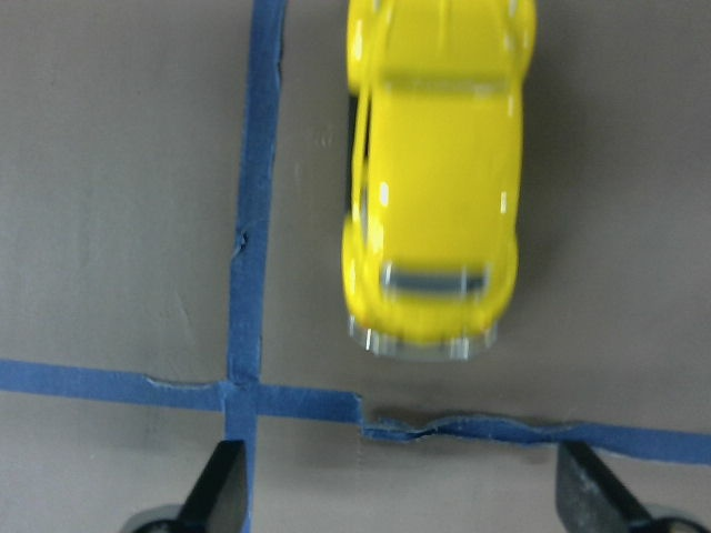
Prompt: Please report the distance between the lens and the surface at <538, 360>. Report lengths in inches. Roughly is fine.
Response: Approx. 6 inches

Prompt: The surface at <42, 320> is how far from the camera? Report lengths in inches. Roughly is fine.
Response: Approx. 6 inches

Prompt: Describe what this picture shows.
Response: A yellow toy car sits on a grey-brown surface marked with crossing strips of blue tape, with dark gripper fingers at the bottom edge.

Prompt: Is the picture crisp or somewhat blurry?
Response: The picture is somewhat blurry.

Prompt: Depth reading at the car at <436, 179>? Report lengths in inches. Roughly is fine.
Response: Approx. 5 inches

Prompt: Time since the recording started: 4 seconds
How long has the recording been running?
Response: 4 seconds

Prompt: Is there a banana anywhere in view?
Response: No, there is no banana in view.

